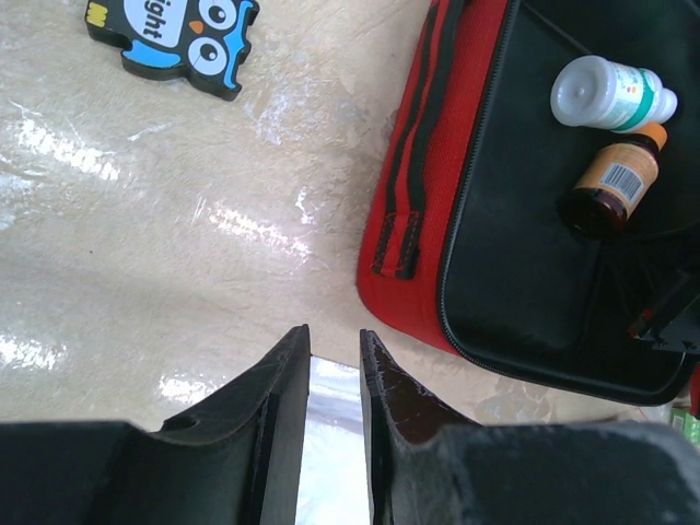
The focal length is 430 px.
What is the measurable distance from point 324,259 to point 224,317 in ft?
0.216

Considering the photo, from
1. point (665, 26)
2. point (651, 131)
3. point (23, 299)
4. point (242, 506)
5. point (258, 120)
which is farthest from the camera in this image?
point (651, 131)

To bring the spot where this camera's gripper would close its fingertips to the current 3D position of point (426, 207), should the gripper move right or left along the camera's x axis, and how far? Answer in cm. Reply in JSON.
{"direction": "right", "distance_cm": 4.2}

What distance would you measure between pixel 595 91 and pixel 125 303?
31.5cm

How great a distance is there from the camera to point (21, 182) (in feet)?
0.623

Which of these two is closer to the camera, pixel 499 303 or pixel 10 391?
pixel 10 391

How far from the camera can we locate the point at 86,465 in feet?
0.106

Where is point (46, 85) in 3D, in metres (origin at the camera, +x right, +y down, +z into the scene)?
(-0.141, -0.082, 0.191)

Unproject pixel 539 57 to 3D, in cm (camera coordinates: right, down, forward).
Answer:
(13.6, -15.5, 31.4)

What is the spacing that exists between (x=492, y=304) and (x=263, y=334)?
16.9 cm

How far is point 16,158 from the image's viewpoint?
0.188m

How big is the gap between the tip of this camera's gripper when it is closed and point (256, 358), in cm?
11.0

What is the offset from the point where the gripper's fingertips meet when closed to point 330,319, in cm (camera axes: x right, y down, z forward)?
(-0.8, 0.8, 11.2)

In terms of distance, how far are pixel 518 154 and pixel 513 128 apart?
0.019m

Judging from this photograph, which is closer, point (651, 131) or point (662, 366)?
point (662, 366)

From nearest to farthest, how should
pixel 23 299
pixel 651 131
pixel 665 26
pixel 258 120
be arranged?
pixel 23 299
pixel 258 120
pixel 665 26
pixel 651 131

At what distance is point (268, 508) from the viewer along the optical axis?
82mm

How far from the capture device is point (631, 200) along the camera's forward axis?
0.296 metres

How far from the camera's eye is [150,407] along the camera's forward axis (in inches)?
8.65

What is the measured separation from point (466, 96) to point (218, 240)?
145 mm

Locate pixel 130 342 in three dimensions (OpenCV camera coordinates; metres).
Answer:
(-0.114, 0.039, 0.214)

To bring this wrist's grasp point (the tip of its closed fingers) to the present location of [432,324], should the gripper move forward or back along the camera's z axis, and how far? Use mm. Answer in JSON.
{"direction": "forward", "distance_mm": 55}

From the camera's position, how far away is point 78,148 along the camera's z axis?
198 millimetres

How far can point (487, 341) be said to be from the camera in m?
0.312

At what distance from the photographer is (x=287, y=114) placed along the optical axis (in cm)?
24.0

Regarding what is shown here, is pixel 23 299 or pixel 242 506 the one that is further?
pixel 23 299

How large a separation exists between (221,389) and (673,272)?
0.254 meters
